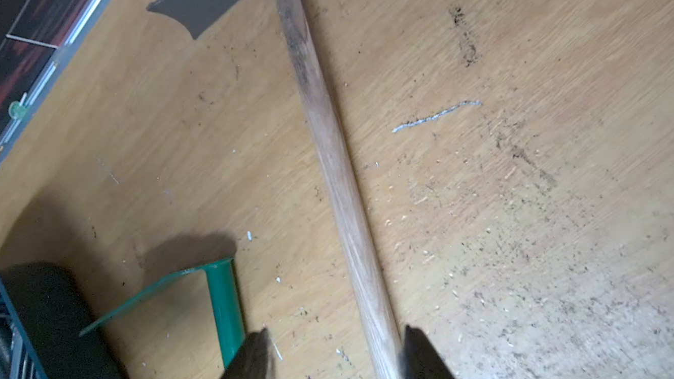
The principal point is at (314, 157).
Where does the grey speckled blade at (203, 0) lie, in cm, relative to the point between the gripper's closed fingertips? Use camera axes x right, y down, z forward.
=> [-10.8, -17.8, 20.6]
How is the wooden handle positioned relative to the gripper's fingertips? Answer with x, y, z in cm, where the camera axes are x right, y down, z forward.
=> [3.8, 6.0, 14.9]
